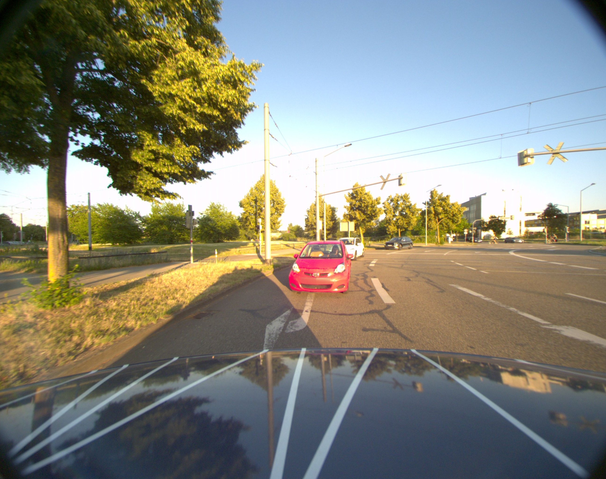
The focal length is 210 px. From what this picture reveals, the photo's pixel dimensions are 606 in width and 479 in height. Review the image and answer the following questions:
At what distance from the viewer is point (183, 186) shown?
6.38 meters

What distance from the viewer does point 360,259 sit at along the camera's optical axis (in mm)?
15851

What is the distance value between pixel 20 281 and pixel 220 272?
7.66 m

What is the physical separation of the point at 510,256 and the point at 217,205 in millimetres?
50720

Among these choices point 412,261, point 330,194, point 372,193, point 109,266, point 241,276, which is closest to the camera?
point 241,276

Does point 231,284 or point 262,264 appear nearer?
point 231,284

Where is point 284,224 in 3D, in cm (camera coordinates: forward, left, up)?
(2800, 257, 231)

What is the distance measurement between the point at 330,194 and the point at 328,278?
13.8 m

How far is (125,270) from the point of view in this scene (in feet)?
38.4

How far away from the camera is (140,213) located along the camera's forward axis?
147 ft

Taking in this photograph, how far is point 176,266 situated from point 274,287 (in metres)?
9.09

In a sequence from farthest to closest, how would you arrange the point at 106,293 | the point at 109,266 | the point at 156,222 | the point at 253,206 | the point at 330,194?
the point at 156,222
the point at 253,206
the point at 330,194
the point at 109,266
the point at 106,293

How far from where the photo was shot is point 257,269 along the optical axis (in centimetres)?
1074

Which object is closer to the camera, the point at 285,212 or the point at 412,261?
the point at 412,261

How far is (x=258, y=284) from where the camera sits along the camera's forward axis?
7.89m

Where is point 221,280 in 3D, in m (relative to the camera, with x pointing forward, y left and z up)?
(7.92, 3.07, -1.45)

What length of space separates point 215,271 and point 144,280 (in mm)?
2737

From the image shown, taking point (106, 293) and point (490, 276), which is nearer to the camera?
point (106, 293)

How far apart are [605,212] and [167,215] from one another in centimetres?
7140

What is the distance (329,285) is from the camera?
5.38 metres

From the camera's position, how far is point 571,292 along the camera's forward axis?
18.9 ft

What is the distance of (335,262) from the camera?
19.5 ft

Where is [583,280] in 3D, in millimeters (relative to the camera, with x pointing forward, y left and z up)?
(7181, -9416, -1290)
